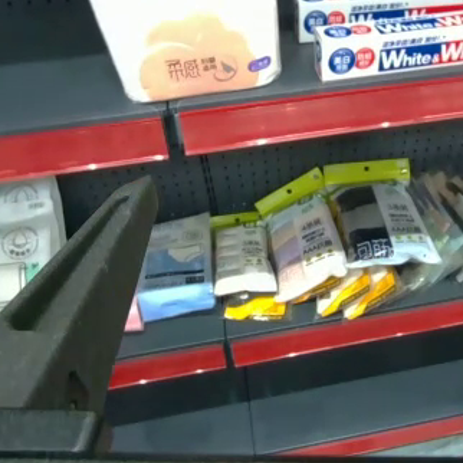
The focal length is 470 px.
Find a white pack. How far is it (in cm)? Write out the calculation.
Location: (181, 3)
Edges: (100, 27), (276, 19)
Size in the image = sqrt((276 - 100)**2 + (27 - 19)**2) = 176 px
Real size ~ 15.2 cm
Distance = focal length * real size / size in the image = 470 * 15.2 / 176 = 40.6 cm
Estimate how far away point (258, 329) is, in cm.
74.9
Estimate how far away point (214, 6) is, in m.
0.40
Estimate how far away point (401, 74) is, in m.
0.46
